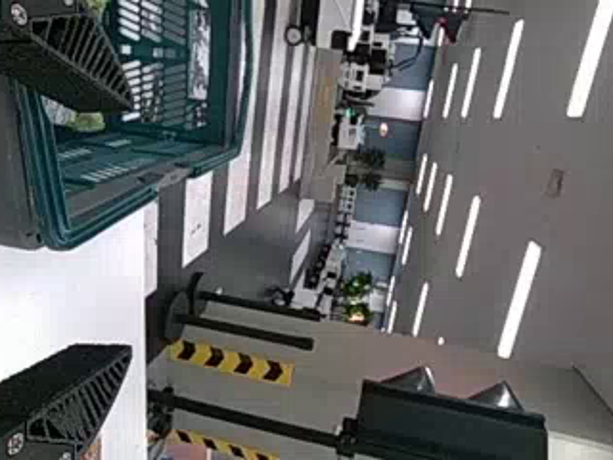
Need the closer of the point at <205, 334> and the point at <581, 169> to the camera. Answer: point at <205, 334>
Please determine whether the point at <441, 332> is closer to the camera than the point at <294, 81>. Reply YES or NO. Answer: NO
Please report the distance between the lens and the point at <202, 215>. I need it in m. Just the number. Answer: 2.76
What depth would a depth sensor at the camera report for the point at <315, 110> (m)? Just the number. Answer: 6.61
Where along the depth axis is the point at <173, 422>, counting from the camera (m)? Just the number. Answer: 2.70
I want to know how far the point at <173, 422> is from the point at <581, 169>. I need it in m. Just the number. Answer: 3.59
